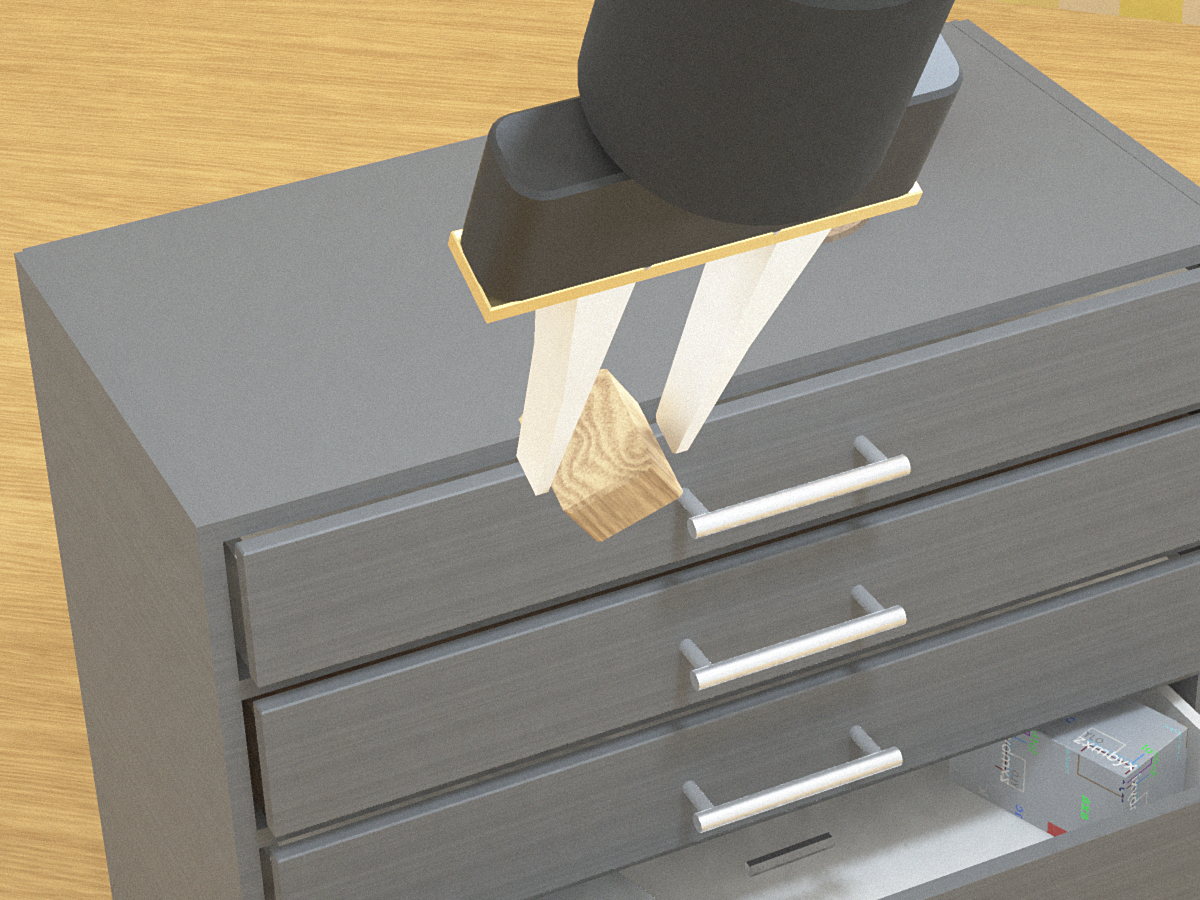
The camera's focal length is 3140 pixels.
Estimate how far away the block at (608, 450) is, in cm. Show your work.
Actual size ≈ 3.1 cm
Edges: (552, 482), (650, 428)
Size in pixels = √((650 - 552)² + (482 - 428)²) = 112 px
Depth = focal length · actual size / size in pixels = 3140 · 3.1 / 112 = 86.9 cm
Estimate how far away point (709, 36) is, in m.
0.630
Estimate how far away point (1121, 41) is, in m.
3.041
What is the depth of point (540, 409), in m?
0.787
